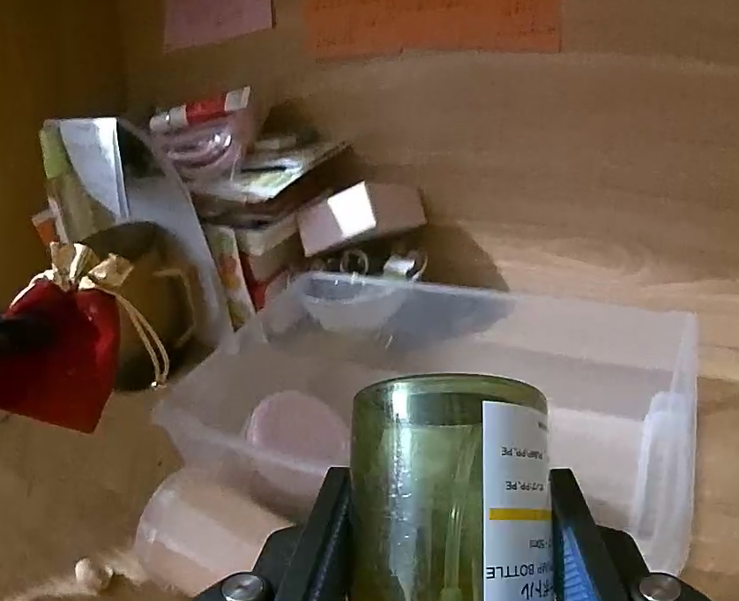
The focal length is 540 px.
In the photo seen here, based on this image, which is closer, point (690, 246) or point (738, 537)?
point (738, 537)

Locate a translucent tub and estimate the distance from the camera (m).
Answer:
[198,542], 0.212 m

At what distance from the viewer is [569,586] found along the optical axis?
80 millimetres

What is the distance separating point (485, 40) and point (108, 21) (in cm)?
43.1

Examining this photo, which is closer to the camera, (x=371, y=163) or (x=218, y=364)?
(x=218, y=364)

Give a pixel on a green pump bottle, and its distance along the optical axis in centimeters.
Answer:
(444, 515), 8.6 centimeters

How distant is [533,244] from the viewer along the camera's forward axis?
40.6cm

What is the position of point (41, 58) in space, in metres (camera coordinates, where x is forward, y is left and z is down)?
(0.450, 0.347, -0.253)

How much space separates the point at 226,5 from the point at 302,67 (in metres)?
0.108

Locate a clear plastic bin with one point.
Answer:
[666, 401]

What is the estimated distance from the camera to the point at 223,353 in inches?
12.46

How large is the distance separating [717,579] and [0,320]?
1.206 ft

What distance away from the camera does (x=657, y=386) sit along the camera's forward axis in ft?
0.965

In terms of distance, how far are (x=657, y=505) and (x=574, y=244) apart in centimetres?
21.4

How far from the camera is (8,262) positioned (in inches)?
18.01

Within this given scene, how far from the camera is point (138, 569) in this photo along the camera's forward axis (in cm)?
26.5

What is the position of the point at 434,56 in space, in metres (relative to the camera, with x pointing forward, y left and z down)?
(0.376, -0.043, -0.182)

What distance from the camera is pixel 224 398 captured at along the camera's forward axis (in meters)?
0.315

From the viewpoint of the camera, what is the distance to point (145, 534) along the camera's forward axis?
218 millimetres

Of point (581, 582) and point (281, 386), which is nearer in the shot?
point (581, 582)
